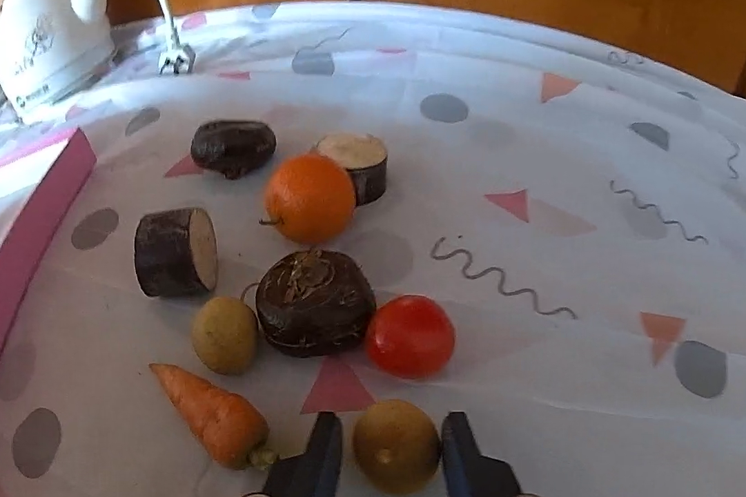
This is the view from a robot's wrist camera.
Prompt: If something is placed just right of the carrot seen at (214, 417) in the picture, is it on the side of the carrot seen at (214, 417) that faces the small yellow-brown round fruit seen at (397, 448)?
Response: yes

Prompt: In the camera image, which way should you move to go from the tomato seen at (410, 337) toward the carrot seen at (214, 417), left or right?
Response: left

